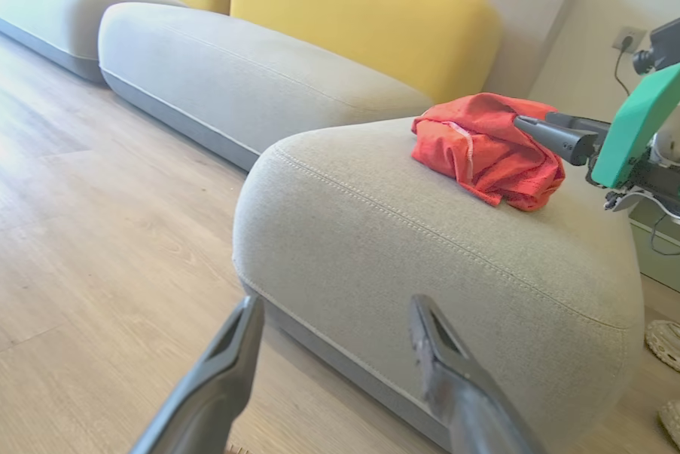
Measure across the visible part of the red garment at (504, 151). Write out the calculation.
Physical size ≈ 18.3 cm
Edge pixels: (417, 135), (561, 162)
Size in pixels = √((561 − 417)² + (162 − 135)²) = 147 px
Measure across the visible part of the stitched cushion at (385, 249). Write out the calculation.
Physical size ≈ 54.3 cm
Edge pixels: (239, 201), (642, 334)
Size in pixels = √((642 − 239)² + (334 − 201)²) = 424 px
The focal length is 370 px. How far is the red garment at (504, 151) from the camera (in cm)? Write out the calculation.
Distance from the camera = focal length × physical size / size in pixels = 370 × 18.3 / 147 = 46.1 cm
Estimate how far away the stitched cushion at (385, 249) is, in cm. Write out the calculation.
Distance from the camera = focal length × physical size / size in pixels = 370 × 54.3 / 424 = 47.4 cm
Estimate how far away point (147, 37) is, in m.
1.140
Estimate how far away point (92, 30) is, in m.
1.313
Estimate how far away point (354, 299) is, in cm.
49.6
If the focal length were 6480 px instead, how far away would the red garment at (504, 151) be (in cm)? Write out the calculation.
Distance from the camera = focal length × physical size / size in pixels = 6480 × 18.3 / 147 = 806.7 cm
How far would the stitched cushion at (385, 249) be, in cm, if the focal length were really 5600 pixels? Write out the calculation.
Distance from the camera = focal length × physical size / size in pixels = 5600 × 54.3 / 424 = 717.2 cm
